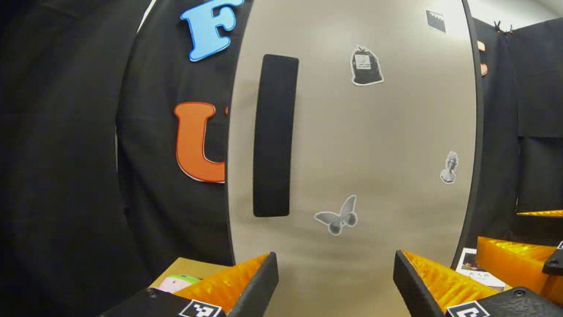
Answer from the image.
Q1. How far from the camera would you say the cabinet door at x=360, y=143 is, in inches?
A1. Around 8.6in.

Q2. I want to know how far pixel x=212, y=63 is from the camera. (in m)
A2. 0.760m or so.

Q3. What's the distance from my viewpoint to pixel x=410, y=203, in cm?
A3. It's 23.5cm away.

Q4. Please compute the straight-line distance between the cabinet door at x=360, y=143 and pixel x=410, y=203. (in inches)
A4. Close to 4.1in.

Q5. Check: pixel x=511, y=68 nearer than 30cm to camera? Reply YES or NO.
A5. NO

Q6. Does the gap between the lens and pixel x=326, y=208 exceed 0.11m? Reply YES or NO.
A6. YES

